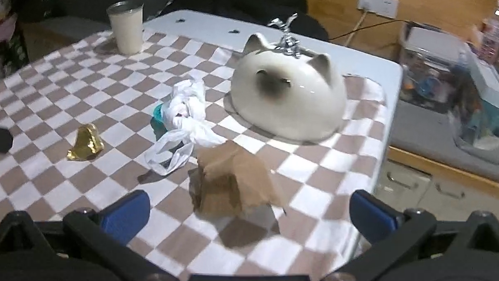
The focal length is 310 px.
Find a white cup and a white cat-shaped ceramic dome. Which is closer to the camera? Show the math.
White cup: pixel (126, 28), depth ≈ 59.7 cm
White cat-shaped ceramic dome: pixel (289, 96), depth ≈ 39.2 cm
Compare the depths: 39.2 < 59.7
Answer: white cat-shaped ceramic dome
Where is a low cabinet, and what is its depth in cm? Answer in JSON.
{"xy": [453, 190], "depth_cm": 77.2}
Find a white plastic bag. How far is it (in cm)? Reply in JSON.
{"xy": [186, 119], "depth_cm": 37.6}
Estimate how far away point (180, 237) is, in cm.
28.3
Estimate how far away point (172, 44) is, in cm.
66.0
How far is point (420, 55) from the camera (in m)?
0.873
